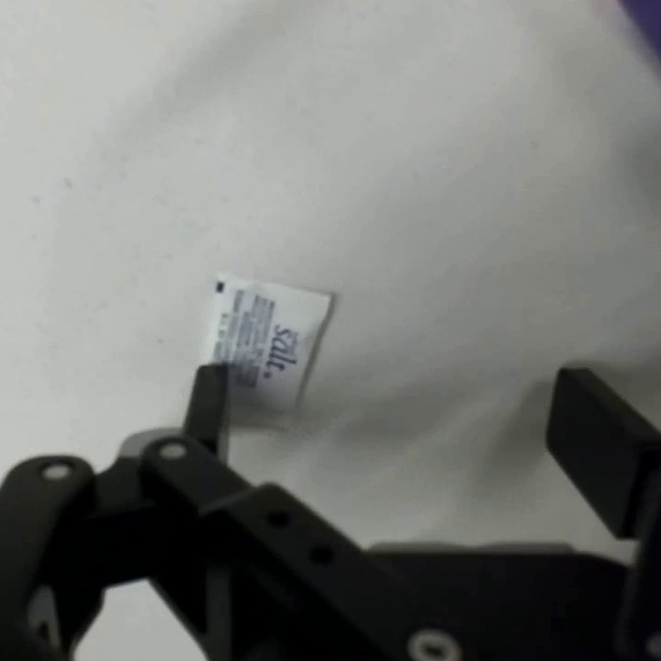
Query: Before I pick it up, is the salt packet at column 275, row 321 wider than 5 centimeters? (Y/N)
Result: N
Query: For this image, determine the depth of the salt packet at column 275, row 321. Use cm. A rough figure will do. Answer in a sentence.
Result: That's 16 centimeters.
